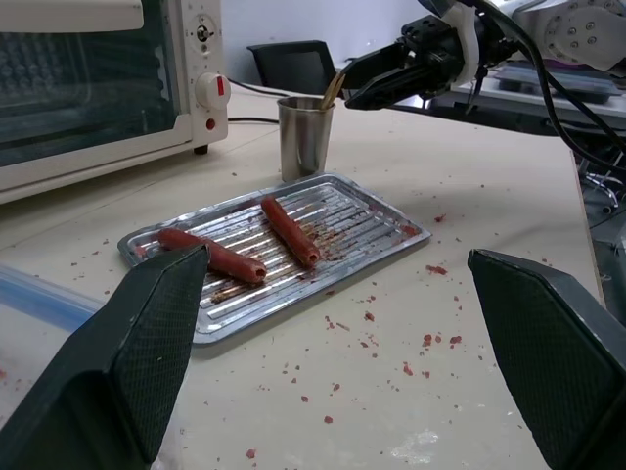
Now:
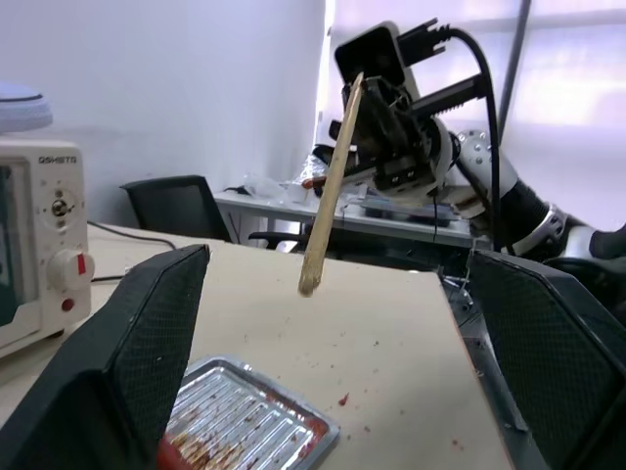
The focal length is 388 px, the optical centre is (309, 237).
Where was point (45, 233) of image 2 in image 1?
[193, 55]
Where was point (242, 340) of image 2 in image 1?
[352, 170]
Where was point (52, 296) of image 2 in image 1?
[199, 113]
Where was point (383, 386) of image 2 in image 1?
[481, 215]
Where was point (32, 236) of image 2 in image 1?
[183, 56]
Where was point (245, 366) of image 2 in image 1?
[353, 183]
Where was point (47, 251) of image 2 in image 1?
[195, 71]
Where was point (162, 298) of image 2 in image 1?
on the gripper
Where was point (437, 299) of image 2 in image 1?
[563, 160]
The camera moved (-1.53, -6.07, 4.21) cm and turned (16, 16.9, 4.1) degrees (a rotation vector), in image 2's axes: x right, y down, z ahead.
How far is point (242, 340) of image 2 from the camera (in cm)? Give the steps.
Same point in image 1: (352, 170)
Lens distortion: small
With the camera's turn undone = (352, 170) rotated by (-16, -16.9, -4.1) degrees = (235, 281)
Disparity in y = 281 − 340 = -59 px
Pixels from centre = 281 − 237 = 44 px
Depth = (focal length × move down − pixels from centre × move ahead) / disparity = (388 × (-6.07) − 44 × 4.21) / (-59) = (-2355.16 − 185.24) / (-59) = -2540.4 / (-59) = 43.1 cm
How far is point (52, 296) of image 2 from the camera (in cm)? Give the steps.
Same point in image 1: (199, 113)
Lens distortion: small
With the camera's turn undone = (199, 113) rotated by (-16, -16.9, -4.1) degrees = (63, 230)
Disparity in y = 230 − 296 = -66 px
Pixels from centre = 230 − 237 = -7 px
Depth = (focal length × move down − pixels from centre × move ahead) / disparity = (388 × (-6.07) − (-7) × 4.21) / (-66) = (-2355.16 − (-29.47)) / (-66) = -2325.69 / (-66) = 35.2 cm
